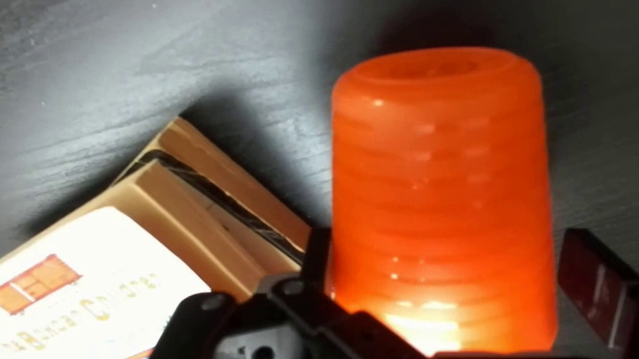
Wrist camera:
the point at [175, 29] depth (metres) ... 0.16
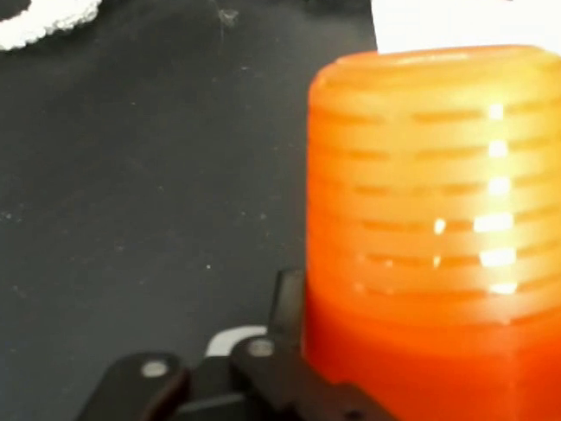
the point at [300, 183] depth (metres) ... 0.25
